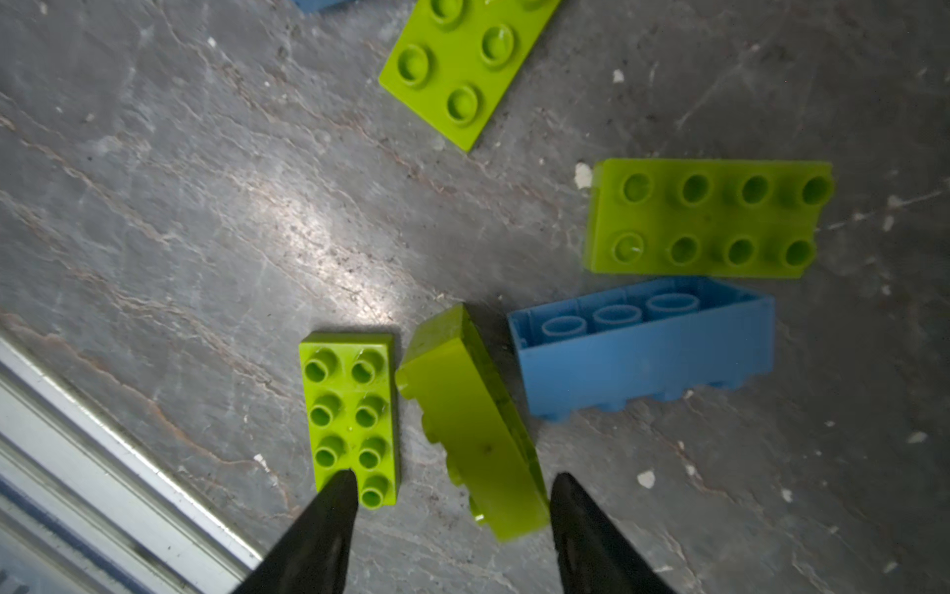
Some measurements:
Q1. On a round trip from its current spot to the lime green brick @ <681, 217> and back, does the gripper's return leg head left in the camera view?
A1. yes

Q2. Which direction in the picture, right or left, would the lime green brick @ <681, 217> travel if it were pushed directly away from the gripper?
A2. right

Q3. Treating the picture as a map oriented with south at the top, which is further south: the lime green brick @ <681, 217> or the blue lego @ <651, 339>?
A3. the lime green brick

